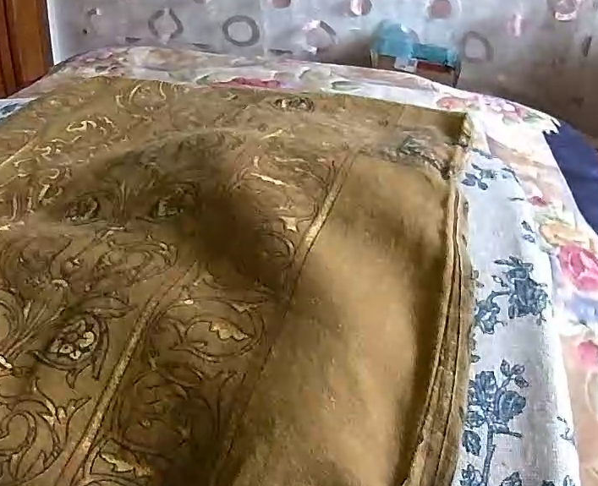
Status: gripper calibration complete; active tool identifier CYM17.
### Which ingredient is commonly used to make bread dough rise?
Yeast

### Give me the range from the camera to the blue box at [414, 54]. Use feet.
5.8 ft

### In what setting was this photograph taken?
The photograph appears to show a bed or similar soft surface with a floral cover, set indoors near a patterned wall or curtain.

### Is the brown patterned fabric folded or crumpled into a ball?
Folded

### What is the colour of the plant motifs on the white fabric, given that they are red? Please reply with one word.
Blue

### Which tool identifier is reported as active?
CYM17

